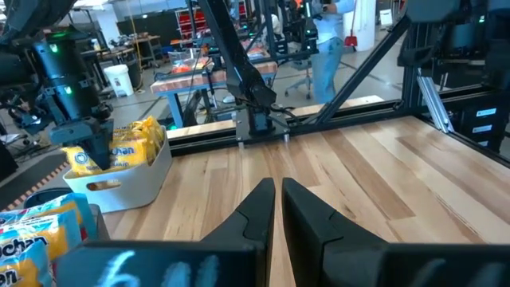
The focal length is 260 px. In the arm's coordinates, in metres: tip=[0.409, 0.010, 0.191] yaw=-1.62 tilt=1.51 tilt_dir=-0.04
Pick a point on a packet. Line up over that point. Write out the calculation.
Packet: at (25, 271)
Where the gripper would land: below the image
Error right in the image: about -0.238 m
Error up in the image: about 0.073 m
Image right, in the arm's axes = (cos(yaw), sin(yaw)) = (cos(-1.62), sin(-1.62)) = (-0.049, -0.999)
Image up, in the arm's axes = (-sin(yaw), cos(yaw)) = (0.999, -0.049)
Move = error right * image right + error up * image up = -0.238 * (-0.049, -0.999) + 0.073 * (0.999, -0.049) = (0.085, 0.234) m
Goal = tip + move = (0.409, 0.010) + (0.085, 0.234) = (0.494, 0.244) m
Length of the move = sqrt(0.085^2 + 0.234^2) = 0.249 m
Lined up already (within 0.02 m)? 0.249 >= 0.02, so no
